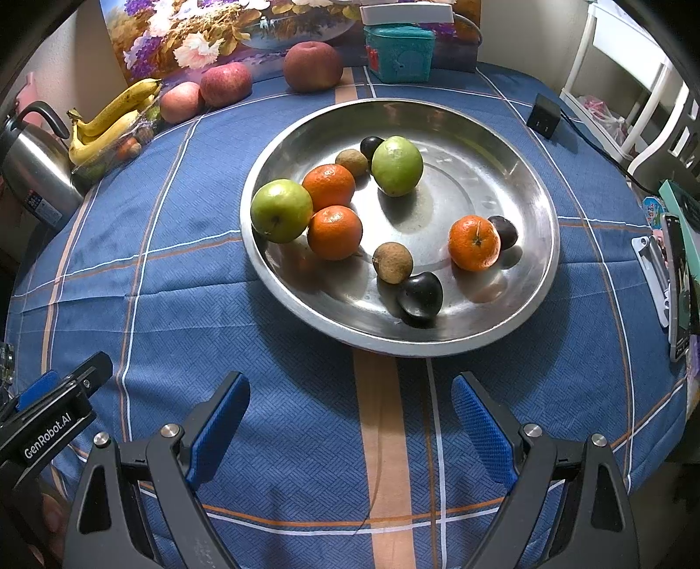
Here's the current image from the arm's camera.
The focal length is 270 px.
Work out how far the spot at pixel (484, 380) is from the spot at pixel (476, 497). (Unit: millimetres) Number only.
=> 79
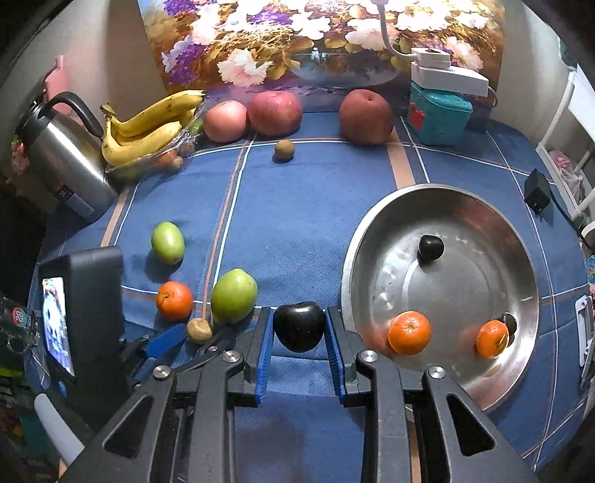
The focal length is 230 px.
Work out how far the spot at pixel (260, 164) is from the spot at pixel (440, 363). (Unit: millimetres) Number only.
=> 304
